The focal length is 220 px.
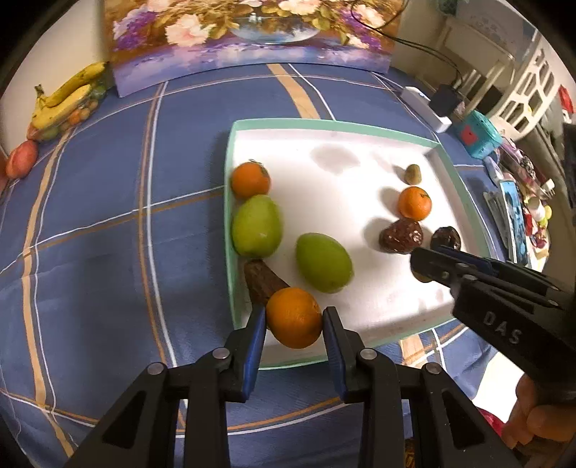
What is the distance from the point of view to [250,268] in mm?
152

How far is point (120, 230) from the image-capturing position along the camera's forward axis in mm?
170

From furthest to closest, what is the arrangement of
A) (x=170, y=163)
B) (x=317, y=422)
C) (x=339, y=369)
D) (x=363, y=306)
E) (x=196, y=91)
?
(x=196, y=91) → (x=170, y=163) → (x=363, y=306) → (x=317, y=422) → (x=339, y=369)

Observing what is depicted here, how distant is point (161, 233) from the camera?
0.18m

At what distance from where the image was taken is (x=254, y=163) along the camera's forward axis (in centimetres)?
17.3

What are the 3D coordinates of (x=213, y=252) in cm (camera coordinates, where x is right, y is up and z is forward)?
(-6.5, 0.0, 17.8)

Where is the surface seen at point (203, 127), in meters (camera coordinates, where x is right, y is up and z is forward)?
(-0.107, 0.153, 0.222)

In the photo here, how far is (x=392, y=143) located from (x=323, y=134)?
0.327ft

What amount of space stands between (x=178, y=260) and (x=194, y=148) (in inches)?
5.11

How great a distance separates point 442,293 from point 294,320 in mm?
183

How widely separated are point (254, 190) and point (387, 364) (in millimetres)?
155

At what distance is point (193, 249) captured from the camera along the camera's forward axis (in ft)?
0.58

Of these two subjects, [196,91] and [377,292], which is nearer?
[377,292]

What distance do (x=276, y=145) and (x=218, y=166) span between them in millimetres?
67

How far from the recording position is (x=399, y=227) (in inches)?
7.18

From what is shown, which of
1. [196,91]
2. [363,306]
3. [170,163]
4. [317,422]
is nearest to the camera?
[317,422]

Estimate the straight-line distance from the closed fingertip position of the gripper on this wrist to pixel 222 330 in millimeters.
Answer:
65

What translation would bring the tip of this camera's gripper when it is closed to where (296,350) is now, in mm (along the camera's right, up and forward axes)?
(5, -41, 28)

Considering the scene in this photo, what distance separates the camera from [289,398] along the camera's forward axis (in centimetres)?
14.4

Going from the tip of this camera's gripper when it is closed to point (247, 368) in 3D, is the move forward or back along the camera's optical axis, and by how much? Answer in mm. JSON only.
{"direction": "back", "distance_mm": 59}

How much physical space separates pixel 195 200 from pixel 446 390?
0.731 ft

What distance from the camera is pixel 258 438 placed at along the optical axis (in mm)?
128

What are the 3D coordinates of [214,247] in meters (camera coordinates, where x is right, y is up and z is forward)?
(-0.065, 0.005, 0.179)

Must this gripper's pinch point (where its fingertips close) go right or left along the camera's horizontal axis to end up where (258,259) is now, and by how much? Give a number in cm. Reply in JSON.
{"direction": "left", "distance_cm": 2.4}

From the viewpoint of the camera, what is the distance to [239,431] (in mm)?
129

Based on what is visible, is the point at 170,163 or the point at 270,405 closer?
the point at 270,405

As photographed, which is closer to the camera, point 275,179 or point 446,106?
point 275,179
